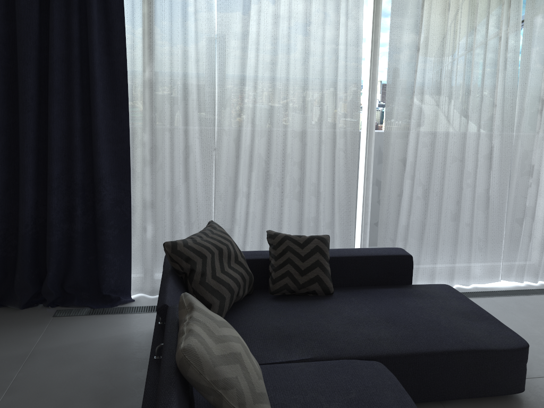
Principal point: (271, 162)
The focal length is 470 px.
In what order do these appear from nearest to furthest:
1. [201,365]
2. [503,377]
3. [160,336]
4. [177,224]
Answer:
1. [201,365]
2. [160,336]
3. [503,377]
4. [177,224]

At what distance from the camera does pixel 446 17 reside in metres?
3.54

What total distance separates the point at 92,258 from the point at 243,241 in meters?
1.11

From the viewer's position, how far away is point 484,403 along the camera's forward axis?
2.37m

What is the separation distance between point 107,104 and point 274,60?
1.22m

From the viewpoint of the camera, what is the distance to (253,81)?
11.3 ft

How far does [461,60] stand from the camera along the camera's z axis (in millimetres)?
3663

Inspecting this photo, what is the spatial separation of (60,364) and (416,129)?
2877 mm

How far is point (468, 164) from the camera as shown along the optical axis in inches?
150

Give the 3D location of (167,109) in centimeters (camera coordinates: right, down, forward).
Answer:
(-75, -38, 338)

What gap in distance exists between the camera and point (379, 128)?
3835mm

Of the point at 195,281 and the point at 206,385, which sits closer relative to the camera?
the point at 206,385

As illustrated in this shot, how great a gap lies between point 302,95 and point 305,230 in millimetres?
1046

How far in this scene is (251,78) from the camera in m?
3.47

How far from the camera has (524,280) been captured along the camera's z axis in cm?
403

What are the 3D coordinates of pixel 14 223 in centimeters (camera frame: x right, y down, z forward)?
(-179, 43, 327)

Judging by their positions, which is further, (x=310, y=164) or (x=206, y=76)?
(x=310, y=164)

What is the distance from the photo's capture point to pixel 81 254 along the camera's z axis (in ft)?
11.0

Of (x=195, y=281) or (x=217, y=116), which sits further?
(x=217, y=116)

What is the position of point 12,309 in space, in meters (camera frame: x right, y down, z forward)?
(-1.80, 1.02, 3.25)

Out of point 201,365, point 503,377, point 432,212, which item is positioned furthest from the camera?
point 432,212

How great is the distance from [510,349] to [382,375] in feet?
2.50

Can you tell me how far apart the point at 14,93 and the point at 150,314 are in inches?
69.5
